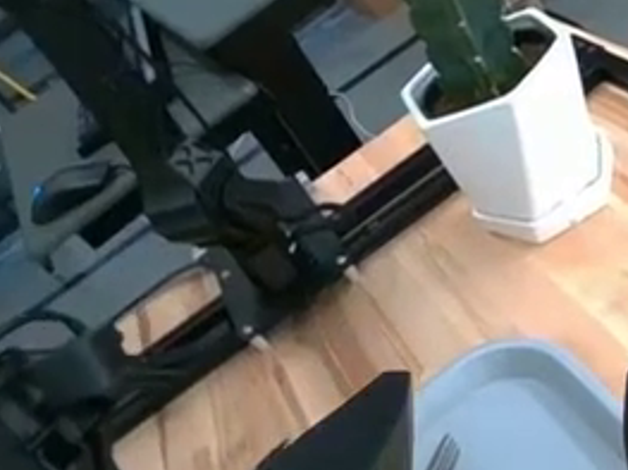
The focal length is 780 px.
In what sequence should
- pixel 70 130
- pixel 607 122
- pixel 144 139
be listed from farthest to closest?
pixel 70 130, pixel 607 122, pixel 144 139

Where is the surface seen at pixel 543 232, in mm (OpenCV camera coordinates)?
(190, -2, 617)

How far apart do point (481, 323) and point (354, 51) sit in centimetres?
288.0

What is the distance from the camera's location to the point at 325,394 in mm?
642

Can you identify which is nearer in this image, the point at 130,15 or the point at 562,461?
the point at 562,461

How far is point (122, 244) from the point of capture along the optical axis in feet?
10.75

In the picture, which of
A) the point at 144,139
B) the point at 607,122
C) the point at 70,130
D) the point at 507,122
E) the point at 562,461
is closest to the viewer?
the point at 562,461

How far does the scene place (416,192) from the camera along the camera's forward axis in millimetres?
761

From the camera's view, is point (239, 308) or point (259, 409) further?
point (239, 308)

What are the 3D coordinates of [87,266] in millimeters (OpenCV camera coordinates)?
(-892, 130, 3312)

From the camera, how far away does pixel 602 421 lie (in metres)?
0.47

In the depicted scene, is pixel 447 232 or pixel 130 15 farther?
pixel 130 15

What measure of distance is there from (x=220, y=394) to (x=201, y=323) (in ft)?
0.32

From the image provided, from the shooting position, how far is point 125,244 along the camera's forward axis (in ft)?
10.75

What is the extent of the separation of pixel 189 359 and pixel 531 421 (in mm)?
362

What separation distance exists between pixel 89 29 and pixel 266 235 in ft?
0.76

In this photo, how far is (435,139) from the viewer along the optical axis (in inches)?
23.16

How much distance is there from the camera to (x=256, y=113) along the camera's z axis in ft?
3.48

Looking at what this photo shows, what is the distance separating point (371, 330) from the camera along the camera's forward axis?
2.193 feet

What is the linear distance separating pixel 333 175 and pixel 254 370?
276 mm

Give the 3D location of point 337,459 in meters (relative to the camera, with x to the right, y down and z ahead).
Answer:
(0.002, 0.022, 0.075)

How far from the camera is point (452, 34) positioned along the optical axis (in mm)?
562

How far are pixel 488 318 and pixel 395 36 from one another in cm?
280.5
